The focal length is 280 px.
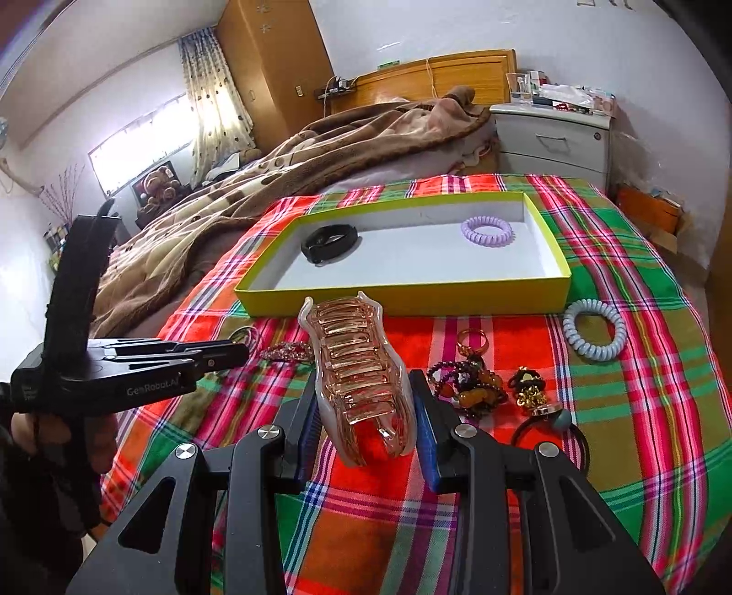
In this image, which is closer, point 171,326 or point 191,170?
point 171,326

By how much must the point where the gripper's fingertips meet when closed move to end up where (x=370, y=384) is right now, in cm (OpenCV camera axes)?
(0.1, -0.8, -2.7)

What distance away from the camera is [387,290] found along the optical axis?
19.5 cm

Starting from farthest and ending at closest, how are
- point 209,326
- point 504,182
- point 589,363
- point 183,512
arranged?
point 504,182 → point 209,326 → point 589,363 → point 183,512

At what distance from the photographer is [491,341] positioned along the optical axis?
0.173 metres

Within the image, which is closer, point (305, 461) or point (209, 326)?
point (305, 461)

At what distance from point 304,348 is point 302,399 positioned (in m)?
0.120

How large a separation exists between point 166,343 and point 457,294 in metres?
0.225

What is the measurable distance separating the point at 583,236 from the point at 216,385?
37.6 cm

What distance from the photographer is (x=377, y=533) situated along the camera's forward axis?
4.06 inches

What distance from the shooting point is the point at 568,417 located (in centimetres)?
11.1

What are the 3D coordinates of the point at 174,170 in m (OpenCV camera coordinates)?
(-1.635, -1.177, 1.807)

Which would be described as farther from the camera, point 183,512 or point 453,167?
point 453,167

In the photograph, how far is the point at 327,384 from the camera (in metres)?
0.105

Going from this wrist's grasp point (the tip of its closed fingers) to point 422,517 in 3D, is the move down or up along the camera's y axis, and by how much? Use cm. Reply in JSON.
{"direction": "down", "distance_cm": 6.4}

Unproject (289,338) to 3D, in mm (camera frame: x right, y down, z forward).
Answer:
(-61, 26, 225)

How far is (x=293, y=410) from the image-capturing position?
9.0 cm

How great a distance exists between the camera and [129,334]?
430 millimetres

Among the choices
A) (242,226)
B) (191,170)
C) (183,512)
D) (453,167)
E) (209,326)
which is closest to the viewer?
(183,512)

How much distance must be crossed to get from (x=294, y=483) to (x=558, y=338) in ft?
0.580

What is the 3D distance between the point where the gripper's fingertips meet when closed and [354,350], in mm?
26

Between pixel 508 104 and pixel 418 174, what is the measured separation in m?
0.486

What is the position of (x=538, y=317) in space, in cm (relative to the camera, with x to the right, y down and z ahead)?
(12.4, 0.7, 17.3)

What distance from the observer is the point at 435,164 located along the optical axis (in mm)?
674

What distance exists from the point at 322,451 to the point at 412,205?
26.0cm

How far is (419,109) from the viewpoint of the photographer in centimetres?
92.5

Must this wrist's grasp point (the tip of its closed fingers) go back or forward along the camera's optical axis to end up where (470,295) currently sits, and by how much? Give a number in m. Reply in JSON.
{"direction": "forward", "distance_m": 0.051}
